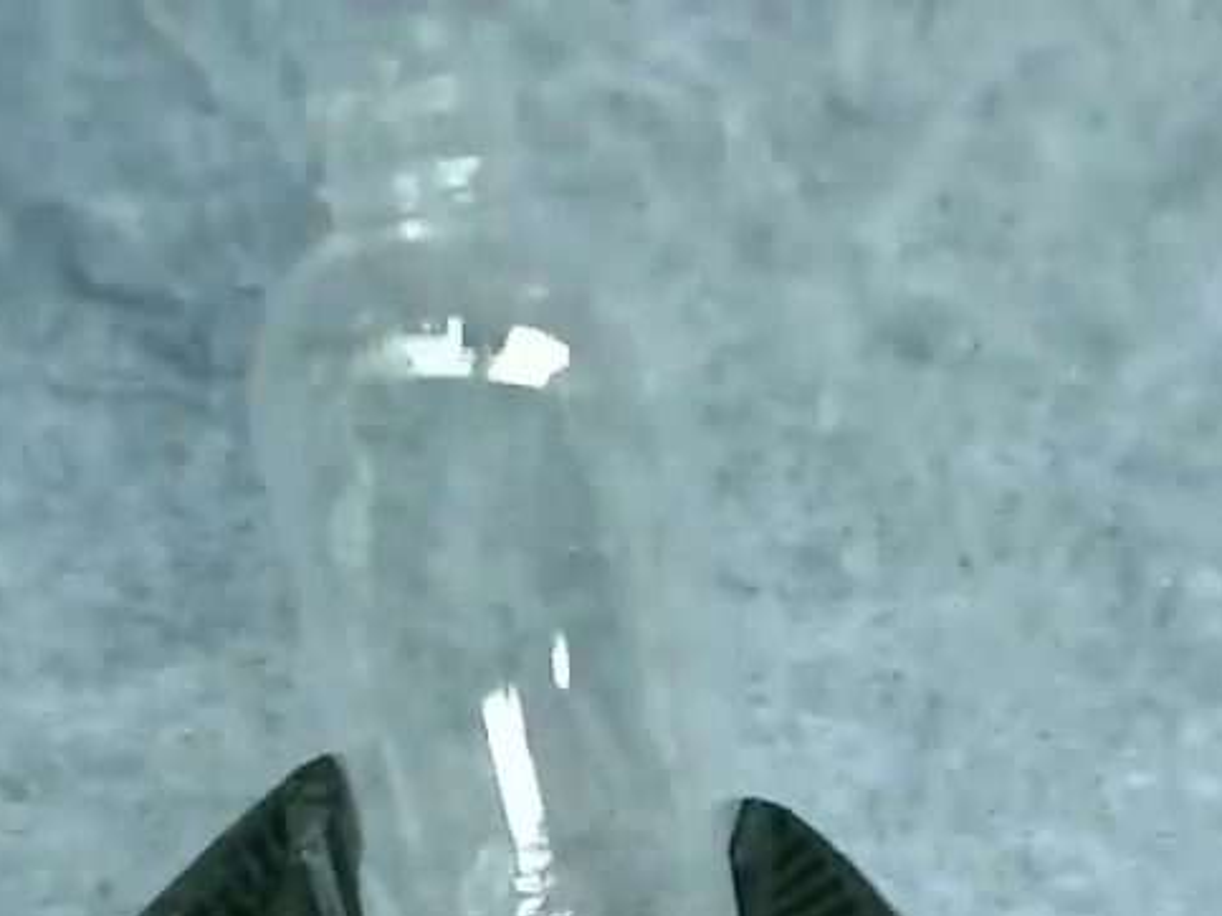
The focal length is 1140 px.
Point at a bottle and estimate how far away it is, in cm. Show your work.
Position in the image: (444, 418)
Edge pixels: (304, 647), (647, 570)
Size in the image = √((647 − 304)² + (647 − 570)²) = 352 px
True size ≈ 4.2 cm
Distance from the camera = focal length × true size / size in the image = 1140 × 4.2 / 352 = 13.6 cm
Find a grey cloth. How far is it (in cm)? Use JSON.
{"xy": [950, 272], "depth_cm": 12.4}
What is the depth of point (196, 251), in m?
0.122
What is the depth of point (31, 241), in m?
0.121
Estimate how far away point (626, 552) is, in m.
0.133
